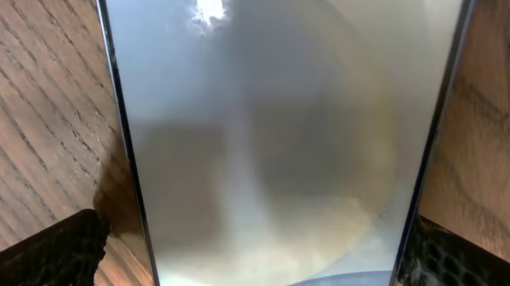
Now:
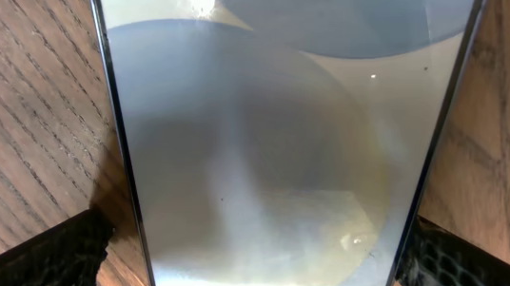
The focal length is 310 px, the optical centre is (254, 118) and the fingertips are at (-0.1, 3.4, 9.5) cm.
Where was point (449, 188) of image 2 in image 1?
[455, 145]
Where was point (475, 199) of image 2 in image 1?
[483, 157]
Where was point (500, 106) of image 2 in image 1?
[505, 50]
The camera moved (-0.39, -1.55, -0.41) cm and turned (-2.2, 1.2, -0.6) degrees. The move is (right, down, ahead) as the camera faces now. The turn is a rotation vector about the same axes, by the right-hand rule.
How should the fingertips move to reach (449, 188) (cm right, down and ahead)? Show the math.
Same point in image 1: (455, 145)
Lens distortion: small
With the camera's turn undone = (455, 145) rotated by (2.2, -1.2, 0.6) degrees = (445, 135)
Disparity in y = 135 − 188 = -53 px
Pixels from centre = 135 − 118 = 17 px
Depth = (focal length × move down − pixels from centre × move ahead) / disparity = (310 × (-1.55) − 17 × (-0.41)) / (-53) = (-480.5 − (-6.97)) / (-53) = -473.53 / (-53) = 8.9 cm
Right of the camera = (x − centre x) × depth / focal length = (449 − 254) × 8.9 / 310 = 5.6 cm
Down from the camera = (y − centre y) × depth / focal length = (188 − 118) × 8.9 / 310 = 2.0 cm
Offset = (right, down, depth) − fingertips = (5.6, 2.0, 8.9) − (-0.1, 3.4, 9.5) = (5.7, -1.4, -0.6) cm
Between the fingers? no
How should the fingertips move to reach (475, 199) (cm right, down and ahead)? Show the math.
Same point in image 1: (483, 157)
Lens distortion: small
With the camera's turn undone = (483, 157) rotated by (2.2, -1.2, 0.6) degrees = (472, 147)
Disparity in y = 147 − 199 = -52 px
Pixels from centre = 147 − 118 = 29 px
Depth = (focal length × move down − pixels from centre × move ahead) / disparity = (310 × (-1.55) − 29 × (-0.41)) / (-52) = (-480.5 − (-11.89)) / (-52) = -468.61 / (-52) = 9.0 cm
Right of the camera = (x − centre x) × depth / focal length = (475 − 254) × 9.0 / 310 = 6.4 cm
Down from the camera = (y − centre y) × depth / focal length = (199 − 118) × 9.0 / 310 = 2.4 cm
Offset = (right, down, depth) − fingertips = (6.4, 2.4, 9.0) − (-0.1, 3.4, 9.5) = (6.5, -1.0, -0.5) cm
Between the fingers? no
